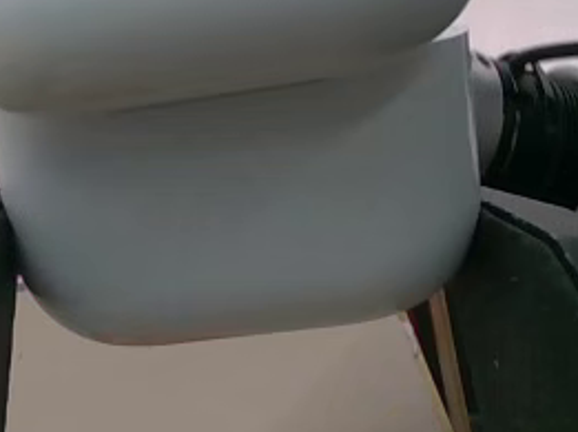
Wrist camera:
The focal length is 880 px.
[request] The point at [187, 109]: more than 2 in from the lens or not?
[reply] Yes.
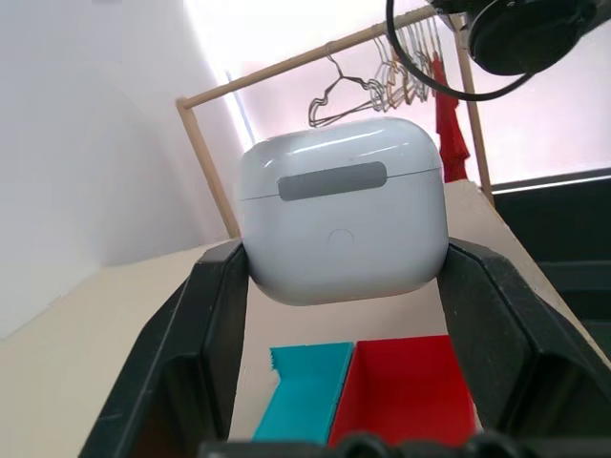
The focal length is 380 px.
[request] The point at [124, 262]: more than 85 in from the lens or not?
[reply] No.
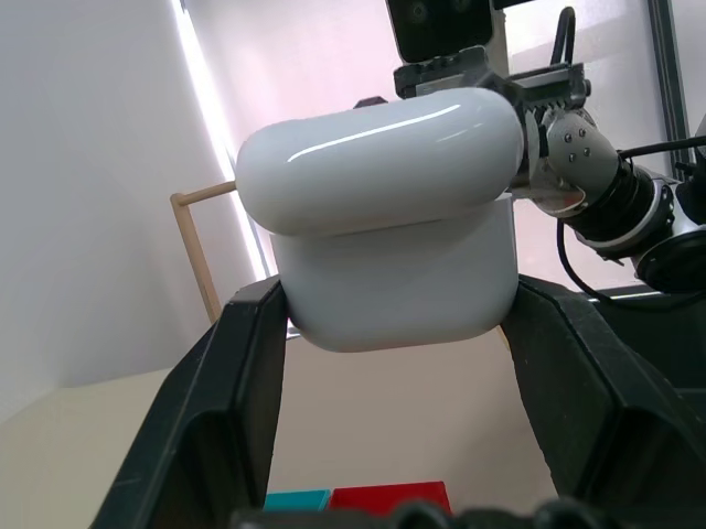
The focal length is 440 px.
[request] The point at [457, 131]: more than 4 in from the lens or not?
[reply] No.
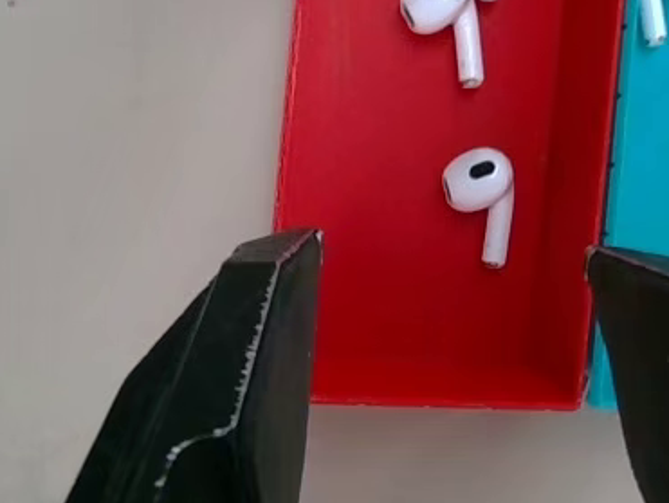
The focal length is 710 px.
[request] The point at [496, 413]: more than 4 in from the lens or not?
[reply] Yes.
